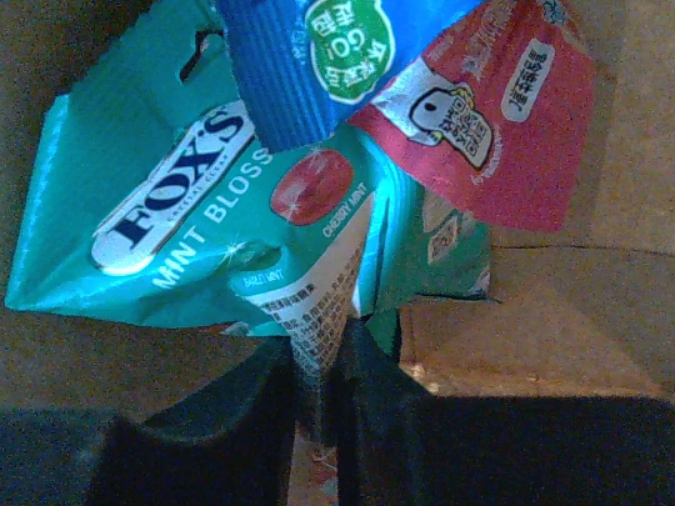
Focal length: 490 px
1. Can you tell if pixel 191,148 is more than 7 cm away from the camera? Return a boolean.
True
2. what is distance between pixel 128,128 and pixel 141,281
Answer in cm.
3.3
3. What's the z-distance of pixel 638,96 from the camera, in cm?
14.2
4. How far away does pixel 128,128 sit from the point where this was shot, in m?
0.105
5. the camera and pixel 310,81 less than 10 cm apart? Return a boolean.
True
